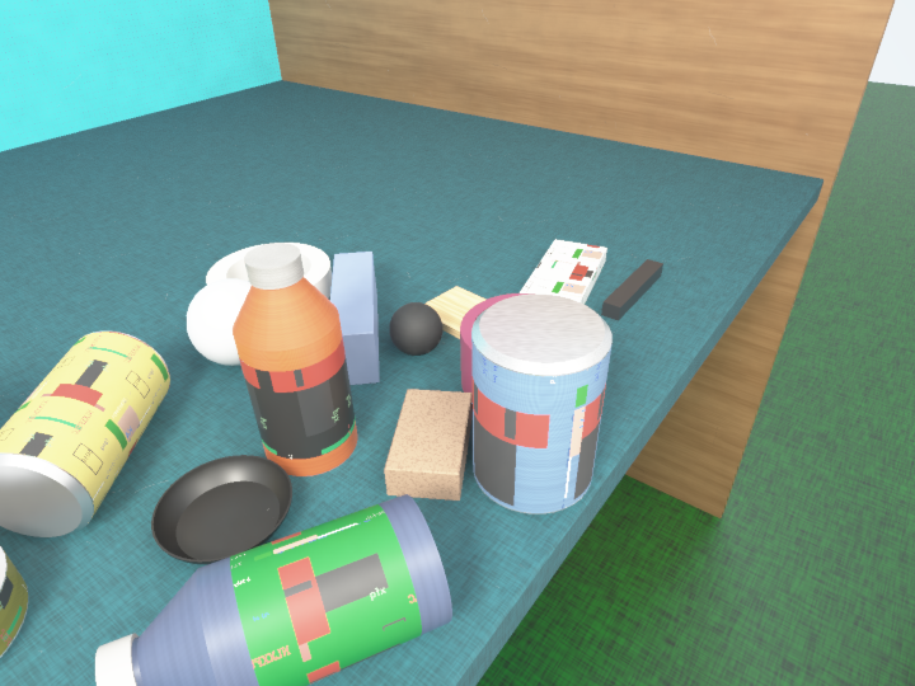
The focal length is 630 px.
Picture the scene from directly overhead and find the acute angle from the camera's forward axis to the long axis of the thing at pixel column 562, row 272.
24°
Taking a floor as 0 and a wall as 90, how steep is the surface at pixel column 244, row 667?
61°
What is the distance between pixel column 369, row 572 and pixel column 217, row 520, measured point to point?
140 mm
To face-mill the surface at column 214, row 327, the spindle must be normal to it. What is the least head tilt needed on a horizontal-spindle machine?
27°
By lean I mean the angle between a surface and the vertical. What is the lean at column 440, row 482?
0°
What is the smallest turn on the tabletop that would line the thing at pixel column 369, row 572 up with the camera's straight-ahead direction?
66°
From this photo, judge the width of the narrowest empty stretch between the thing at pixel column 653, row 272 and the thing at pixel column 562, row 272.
17 mm
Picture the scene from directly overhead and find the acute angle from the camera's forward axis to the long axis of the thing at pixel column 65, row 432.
1°
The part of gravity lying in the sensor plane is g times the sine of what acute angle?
55°
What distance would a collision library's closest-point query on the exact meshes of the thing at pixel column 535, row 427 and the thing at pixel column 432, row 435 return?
5 mm
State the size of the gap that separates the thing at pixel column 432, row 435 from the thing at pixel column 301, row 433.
30 mm
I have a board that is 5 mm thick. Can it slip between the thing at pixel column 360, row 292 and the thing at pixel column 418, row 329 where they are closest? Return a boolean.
true
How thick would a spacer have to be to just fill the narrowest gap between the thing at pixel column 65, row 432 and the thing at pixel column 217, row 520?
30 mm
